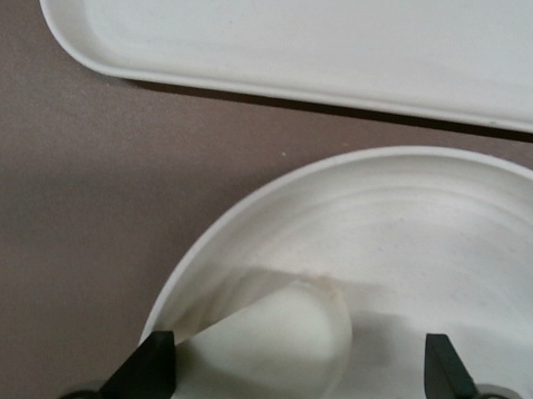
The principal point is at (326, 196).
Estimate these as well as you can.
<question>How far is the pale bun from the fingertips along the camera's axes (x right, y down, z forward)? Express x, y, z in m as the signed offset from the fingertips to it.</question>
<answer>(-0.009, -0.005, -0.023)</answer>
